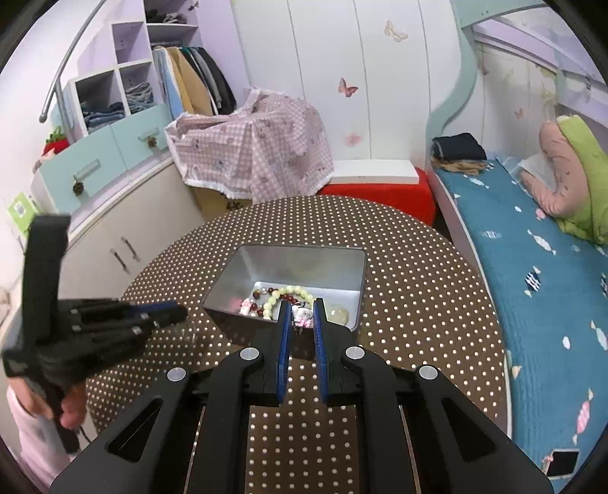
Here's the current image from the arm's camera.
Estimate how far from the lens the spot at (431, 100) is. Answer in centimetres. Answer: 106.6 cm or so.
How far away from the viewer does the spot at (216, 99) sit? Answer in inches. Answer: About 44.8 in.
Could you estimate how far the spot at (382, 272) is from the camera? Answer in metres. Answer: About 0.288 m from the camera.
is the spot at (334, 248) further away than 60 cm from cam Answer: no
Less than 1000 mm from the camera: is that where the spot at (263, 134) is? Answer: yes
